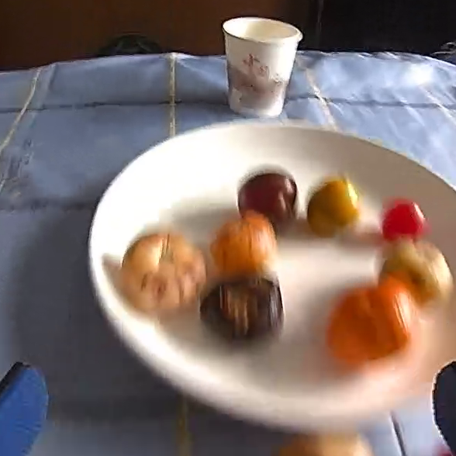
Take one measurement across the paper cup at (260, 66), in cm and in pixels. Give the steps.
Actual span: about 6.1 cm
Edge pixels: (227, 66), (292, 66)
Apparent span = 292 - 227 = 65 px
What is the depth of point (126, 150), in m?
0.398
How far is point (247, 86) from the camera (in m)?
0.434
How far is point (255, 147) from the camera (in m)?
0.370
